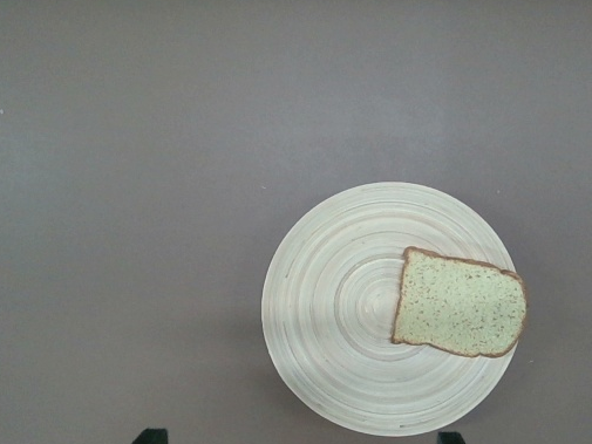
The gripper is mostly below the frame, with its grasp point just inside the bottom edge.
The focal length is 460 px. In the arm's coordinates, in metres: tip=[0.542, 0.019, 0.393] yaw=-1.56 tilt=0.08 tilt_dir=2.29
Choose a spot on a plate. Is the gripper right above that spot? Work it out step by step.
Plate: pixel (331, 293)
Going straight down, the gripper lands at: (343, 276)
Offset right in the image: about -0.015 m
Offset up in the image: about -0.021 m
Image right, in the arm's axes = (cos(yaw), sin(yaw)) = (cos(-1.56), sin(-1.56)) = (0.011, -1.000)
Image up, in the arm's axes = (-sin(yaw), cos(yaw)) = (1.000, 0.011)
Move = offset right * image right + offset up * image up = -0.015 * (0.011, -1.000) + (-0.021) * (1.000, 0.011) = (-0.021, 0.015) m
New position = tip + move = (0.542, 0.019) + (-0.021, 0.015) = (0.521, 0.034) m
Length of the move = sqrt((-0.021)^2 + 0.015^2) = 0.026 m
Lined up (within 0.02 m)? 0.026 >= 0.02, so no
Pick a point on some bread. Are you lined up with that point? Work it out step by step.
Bread: pixel (463, 307)
Going straight down, the gripper lands at: (343, 276)
Offset right in the image: about 0.136 m
Offset up in the image: about -0.032 m
Image right, in the arm's axes = (cos(yaw), sin(yaw)) = (cos(-1.56), sin(-1.56)) = (0.011, -1.000)
Image up, in the arm's axes = (-sin(yaw), cos(yaw)) = (1.000, 0.011)
Move = offset right * image right + offset up * image up = 0.136 * (0.011, -1.000) + (-0.032) * (1.000, 0.011) = (-0.031, -0.136) m
New position = tip + move = (0.542, 0.019) + (-0.031, -0.136) = (0.511, -0.117) m
Length of the move = sqrt((-0.031)^2 + (-0.136)^2) = 0.139 m
Lined up (within 0.02 m)? 0.139 >= 0.02, so no
